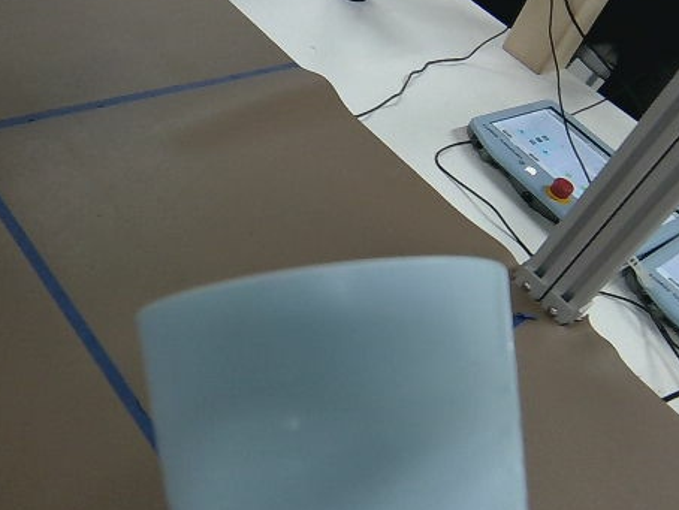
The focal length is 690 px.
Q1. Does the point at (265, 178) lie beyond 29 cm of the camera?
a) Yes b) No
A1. a)

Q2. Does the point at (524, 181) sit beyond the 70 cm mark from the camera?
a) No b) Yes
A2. b)

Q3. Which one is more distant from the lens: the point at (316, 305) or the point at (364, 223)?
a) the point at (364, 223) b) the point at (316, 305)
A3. a)

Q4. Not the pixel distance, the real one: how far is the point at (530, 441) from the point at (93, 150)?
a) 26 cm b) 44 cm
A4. b)

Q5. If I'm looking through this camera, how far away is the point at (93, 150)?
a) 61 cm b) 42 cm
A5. a)

